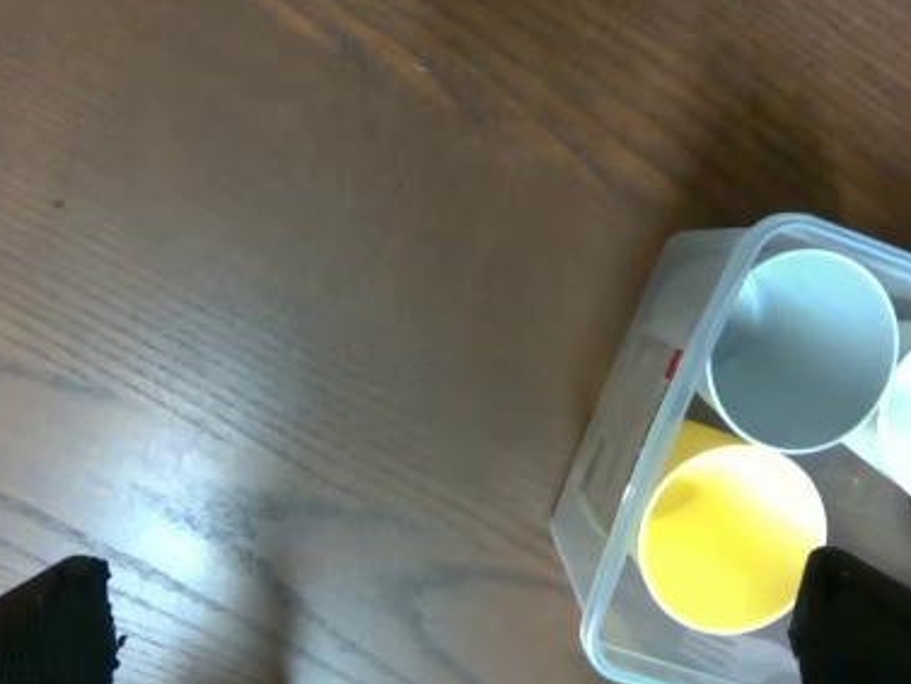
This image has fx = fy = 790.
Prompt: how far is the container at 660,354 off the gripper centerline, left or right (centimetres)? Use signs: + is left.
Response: -8.8

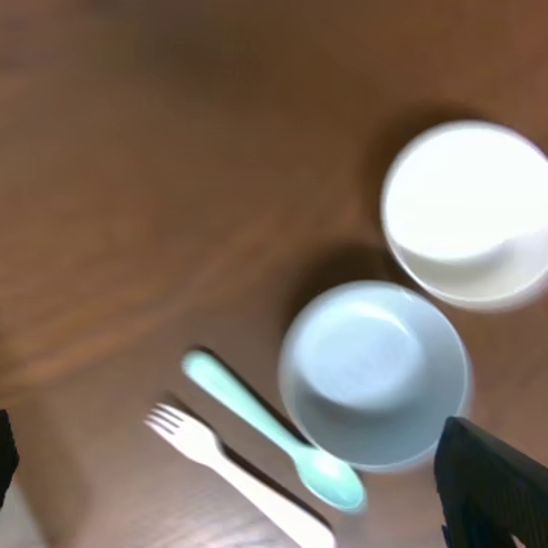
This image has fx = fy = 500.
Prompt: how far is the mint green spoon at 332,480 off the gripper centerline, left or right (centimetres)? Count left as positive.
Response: -8.1

